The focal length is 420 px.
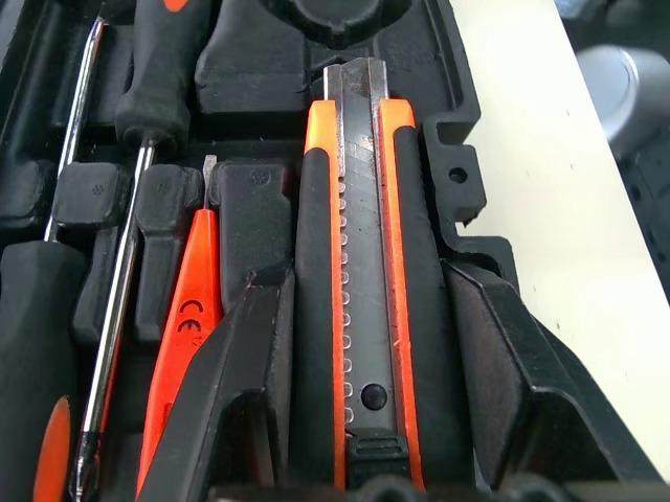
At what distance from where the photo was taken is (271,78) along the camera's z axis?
12.8 cm

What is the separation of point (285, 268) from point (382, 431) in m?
0.038

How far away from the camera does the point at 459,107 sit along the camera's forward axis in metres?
0.120

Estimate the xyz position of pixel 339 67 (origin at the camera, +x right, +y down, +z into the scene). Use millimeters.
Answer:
(1, -51, 113)

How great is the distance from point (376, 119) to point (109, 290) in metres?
0.080

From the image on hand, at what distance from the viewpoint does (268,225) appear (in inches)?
4.26

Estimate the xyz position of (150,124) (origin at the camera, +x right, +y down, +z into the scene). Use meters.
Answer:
(-0.054, -0.037, 0.120)

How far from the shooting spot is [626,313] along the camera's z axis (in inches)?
5.02

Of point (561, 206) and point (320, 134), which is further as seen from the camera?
point (561, 206)

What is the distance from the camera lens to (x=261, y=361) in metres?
0.062

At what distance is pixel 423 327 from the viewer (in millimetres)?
83

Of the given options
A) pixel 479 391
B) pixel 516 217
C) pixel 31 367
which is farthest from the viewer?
pixel 516 217

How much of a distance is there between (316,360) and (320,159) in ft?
0.156

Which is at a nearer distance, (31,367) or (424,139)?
(31,367)

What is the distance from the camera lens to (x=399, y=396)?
0.079 m

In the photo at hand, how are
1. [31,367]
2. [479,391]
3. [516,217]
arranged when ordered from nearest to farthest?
[479,391]
[31,367]
[516,217]

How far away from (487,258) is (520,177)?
0.057 metres

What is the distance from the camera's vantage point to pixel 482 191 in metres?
0.109

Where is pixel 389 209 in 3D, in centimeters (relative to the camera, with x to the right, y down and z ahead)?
(1.2, -1.0, 9.4)

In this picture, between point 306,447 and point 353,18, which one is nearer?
point 306,447

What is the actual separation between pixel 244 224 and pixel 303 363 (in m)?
0.044

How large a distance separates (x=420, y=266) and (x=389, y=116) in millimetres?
40

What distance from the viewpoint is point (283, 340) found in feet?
0.236
